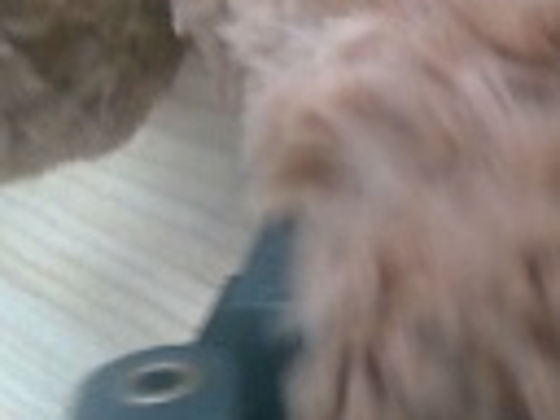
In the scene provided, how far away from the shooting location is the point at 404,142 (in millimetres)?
72

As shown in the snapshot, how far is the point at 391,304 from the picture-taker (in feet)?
0.226

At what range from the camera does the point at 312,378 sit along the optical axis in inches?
2.80

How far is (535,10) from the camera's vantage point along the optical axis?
0.071 metres

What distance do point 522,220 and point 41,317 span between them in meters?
0.179

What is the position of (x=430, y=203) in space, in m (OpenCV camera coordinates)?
(0.011, 0.000, 0.070)

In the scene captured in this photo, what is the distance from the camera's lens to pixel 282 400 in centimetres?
7.4

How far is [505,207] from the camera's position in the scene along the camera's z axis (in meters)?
0.068

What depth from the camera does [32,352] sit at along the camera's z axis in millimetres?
224

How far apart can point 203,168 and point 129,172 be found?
23mm

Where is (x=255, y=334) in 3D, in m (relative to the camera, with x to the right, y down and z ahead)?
(-0.001, 0.010, 0.076)

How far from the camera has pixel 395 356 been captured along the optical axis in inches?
2.66

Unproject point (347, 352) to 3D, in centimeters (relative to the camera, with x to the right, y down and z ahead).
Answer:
(0.5, 1.0, 7.0)

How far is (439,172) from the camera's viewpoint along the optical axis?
0.230ft
